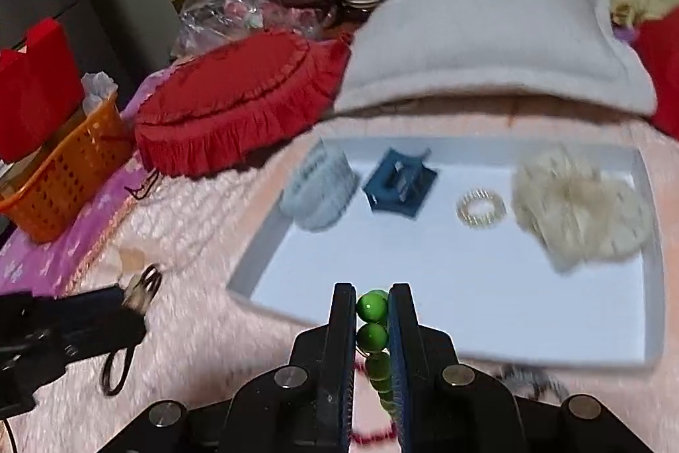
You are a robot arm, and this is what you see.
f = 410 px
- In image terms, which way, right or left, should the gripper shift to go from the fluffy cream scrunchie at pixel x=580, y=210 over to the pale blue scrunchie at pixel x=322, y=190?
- left
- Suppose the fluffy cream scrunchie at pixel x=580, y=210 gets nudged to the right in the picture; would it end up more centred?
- no
